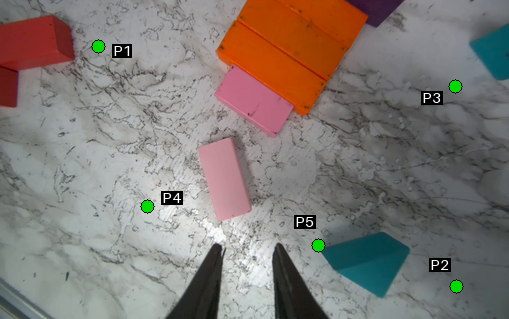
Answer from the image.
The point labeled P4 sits 162 millimetres from the camera.
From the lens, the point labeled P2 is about 157 millimetres away.
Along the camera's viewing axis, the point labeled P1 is 162 millimetres out.
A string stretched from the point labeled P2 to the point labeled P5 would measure 125 millimetres.
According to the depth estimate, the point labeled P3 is 157 millimetres from the camera.
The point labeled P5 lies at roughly 160 millimetres from the camera.
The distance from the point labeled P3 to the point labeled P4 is 292 millimetres.
